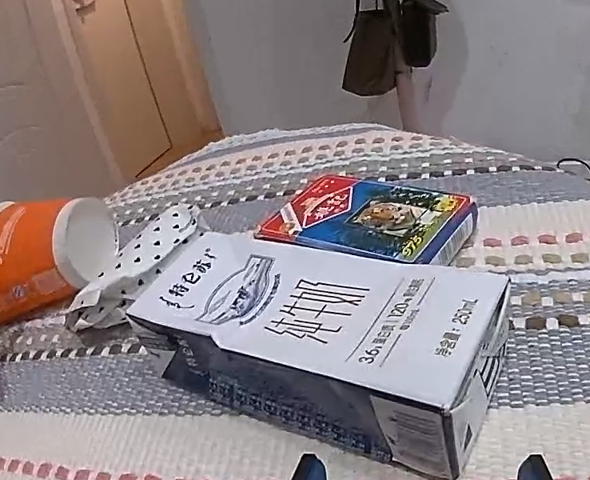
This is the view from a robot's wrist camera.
Q: Estimate how far the white polka-dot wrapper at x=138, y=263 lies from the cup at x=26, y=263 in the physical scene.
A: 0.083 m.
Q: Could you estimate how far the white polka-dot wrapper at x=138, y=263 is from the camera?
A: 0.242 m.
Q: What's the camera depth reading for pixel x=585, y=439?
A: 0.125 m.
Q: What's the length of the vector from pixel x=429, y=476 to pixel x=585, y=439?
A: 0.052 m.
Q: Is pixel x=142, y=278 or pixel x=346, y=354 the nearer one?
A: Pixel x=346, y=354.
Q: is pixel x=213, y=36 further away than 4 m from cam
Reply YES or NO.
A: NO.
Q: What's the extra depth of pixel x=130, y=232 beyond the cup at x=26, y=263?
A: 0.084 m.
Q: am i right that pixel x=429, y=476 is further from camera than pixel x=165, y=151
Reply YES or NO.
A: NO.
